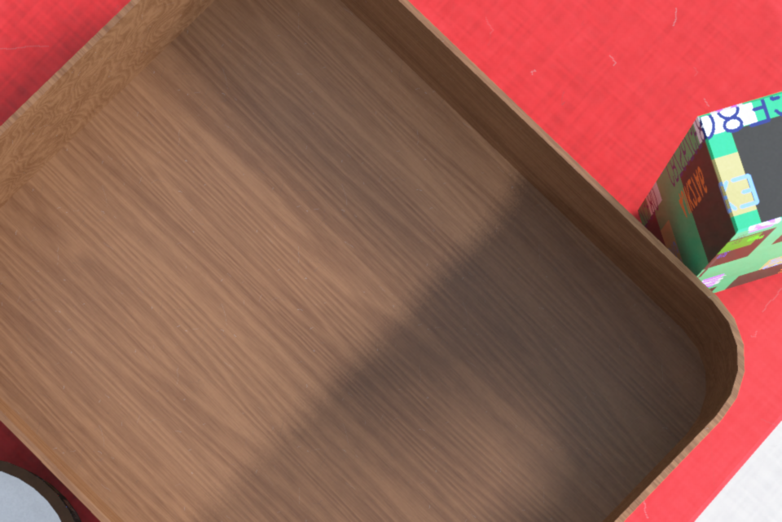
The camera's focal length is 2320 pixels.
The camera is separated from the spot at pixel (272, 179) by 0.906 m.
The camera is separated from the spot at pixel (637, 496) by 0.817 m.
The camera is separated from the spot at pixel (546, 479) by 0.889 m.
